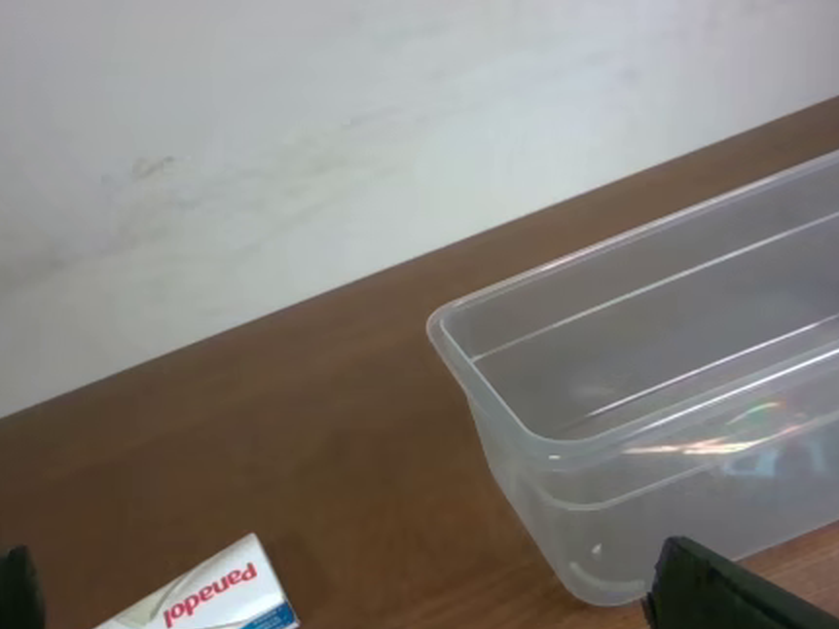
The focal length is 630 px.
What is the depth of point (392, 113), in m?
0.572
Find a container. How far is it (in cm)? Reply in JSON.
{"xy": [715, 370], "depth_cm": 35.7}
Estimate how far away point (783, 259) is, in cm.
34.1
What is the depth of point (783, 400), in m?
0.216
